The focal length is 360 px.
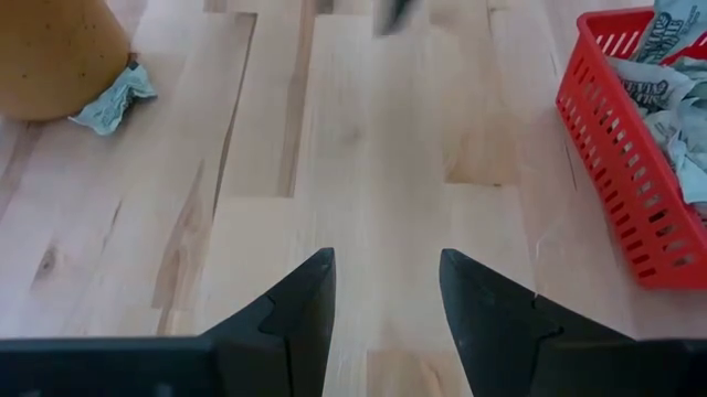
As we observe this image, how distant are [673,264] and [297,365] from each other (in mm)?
179

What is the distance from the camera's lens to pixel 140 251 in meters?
0.191

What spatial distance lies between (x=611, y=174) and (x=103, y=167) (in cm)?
28.9

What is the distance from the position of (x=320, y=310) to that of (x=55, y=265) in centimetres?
18.6

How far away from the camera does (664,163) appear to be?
0.154 metres

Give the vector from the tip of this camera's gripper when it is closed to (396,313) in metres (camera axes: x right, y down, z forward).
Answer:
(0.010, 0.037, 0.070)

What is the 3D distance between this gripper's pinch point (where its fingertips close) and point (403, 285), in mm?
81

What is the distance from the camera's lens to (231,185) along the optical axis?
208mm

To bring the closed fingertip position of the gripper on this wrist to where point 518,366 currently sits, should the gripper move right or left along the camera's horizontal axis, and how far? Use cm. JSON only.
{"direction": "right", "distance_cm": 1.9}

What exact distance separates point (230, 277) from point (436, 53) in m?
0.202

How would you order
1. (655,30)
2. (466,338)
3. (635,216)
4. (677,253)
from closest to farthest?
(466,338) → (677,253) → (635,216) → (655,30)

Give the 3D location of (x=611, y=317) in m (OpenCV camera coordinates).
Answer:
(0.129, 0.058, 0.179)

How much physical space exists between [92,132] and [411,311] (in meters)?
0.222

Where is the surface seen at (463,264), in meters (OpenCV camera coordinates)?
(0.028, 0.016, 0.093)

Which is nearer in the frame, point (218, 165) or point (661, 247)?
point (661, 247)

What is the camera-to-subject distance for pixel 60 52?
0.198m

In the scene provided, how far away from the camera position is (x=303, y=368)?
0.221 feet

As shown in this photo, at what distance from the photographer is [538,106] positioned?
23.5cm

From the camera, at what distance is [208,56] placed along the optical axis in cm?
25.1

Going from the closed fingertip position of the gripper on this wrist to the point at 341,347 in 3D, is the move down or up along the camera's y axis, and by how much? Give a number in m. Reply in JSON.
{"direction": "down", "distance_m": 0.052}

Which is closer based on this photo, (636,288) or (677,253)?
(677,253)

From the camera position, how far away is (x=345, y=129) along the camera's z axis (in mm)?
226

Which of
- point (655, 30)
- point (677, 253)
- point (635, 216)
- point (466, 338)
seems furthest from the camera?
point (655, 30)

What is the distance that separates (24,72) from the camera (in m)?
0.193

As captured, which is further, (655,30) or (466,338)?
(655,30)

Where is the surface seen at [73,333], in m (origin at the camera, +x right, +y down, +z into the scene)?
(-0.139, 0.065, 0.173)

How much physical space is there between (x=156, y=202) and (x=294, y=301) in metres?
0.169
